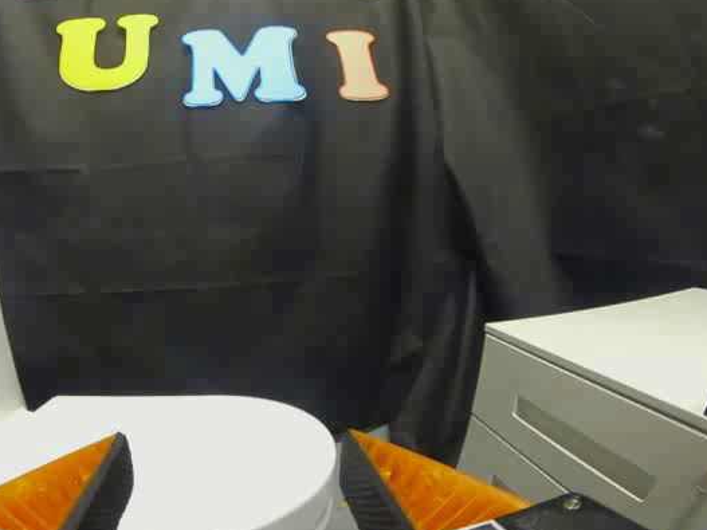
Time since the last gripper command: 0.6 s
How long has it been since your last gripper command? It has been 0.6 s since my last gripper command.
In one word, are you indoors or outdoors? Indoors
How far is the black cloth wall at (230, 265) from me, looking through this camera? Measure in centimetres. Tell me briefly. The depth is 110.8 cm.
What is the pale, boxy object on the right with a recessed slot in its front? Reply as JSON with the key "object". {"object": "drawer cabinet"}
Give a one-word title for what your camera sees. Letters
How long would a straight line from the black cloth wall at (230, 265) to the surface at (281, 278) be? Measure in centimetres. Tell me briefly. 14.2 cm or so.
